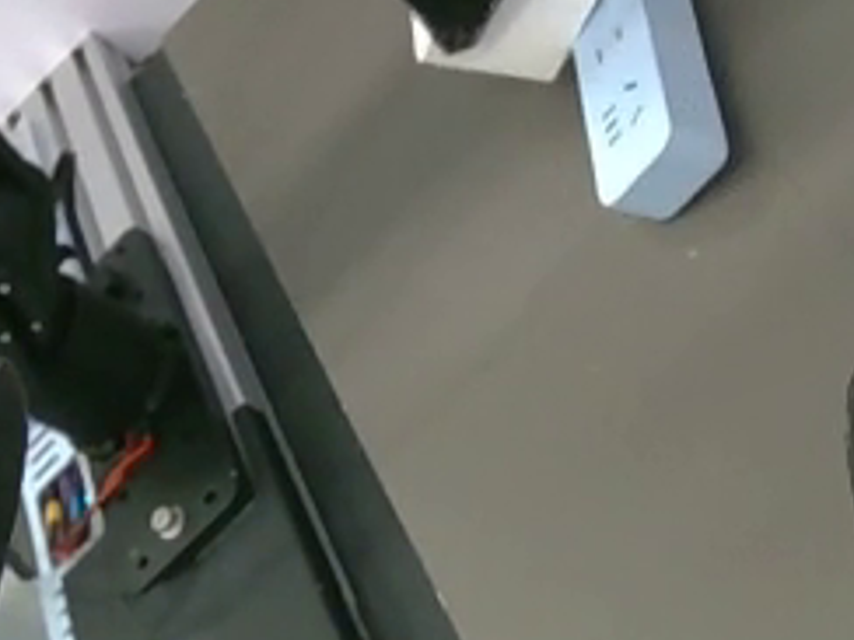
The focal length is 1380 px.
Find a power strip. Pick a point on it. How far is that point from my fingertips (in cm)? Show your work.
Where the fingertips would meet: at (434, 386), depth ≈ 14.9 cm
Power strip: at (659, 145), depth ≈ 46.0 cm
Forward = object depth - fingertip depth = 46.0 - 14.9 = 31.1 cm
Right of the fingertips ≈ 6.8 cm
Down from the fingertips ≈ -3.9 cm
Total distance = √(forward² + right² + down²) = √(31.1² + 6.8² + (-3.9)²) = 32.1 cm
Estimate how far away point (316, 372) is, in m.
0.572
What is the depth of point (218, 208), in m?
0.688
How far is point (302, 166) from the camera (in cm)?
64.3
